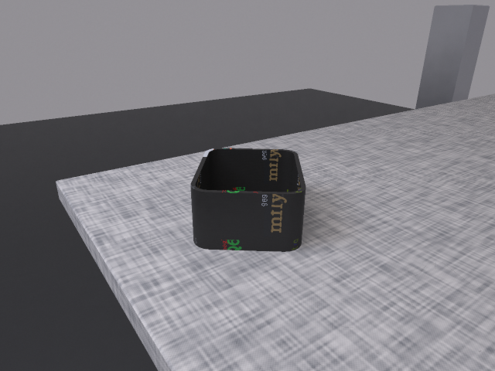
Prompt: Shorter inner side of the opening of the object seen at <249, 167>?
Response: 10.0 cm.

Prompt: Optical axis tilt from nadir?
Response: 67 deg.

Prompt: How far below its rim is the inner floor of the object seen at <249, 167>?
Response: 5.7 cm.

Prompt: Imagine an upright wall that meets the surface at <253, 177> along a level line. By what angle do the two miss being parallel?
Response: 0 deg.

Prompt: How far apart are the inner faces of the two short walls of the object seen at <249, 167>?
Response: 12.2 cm.

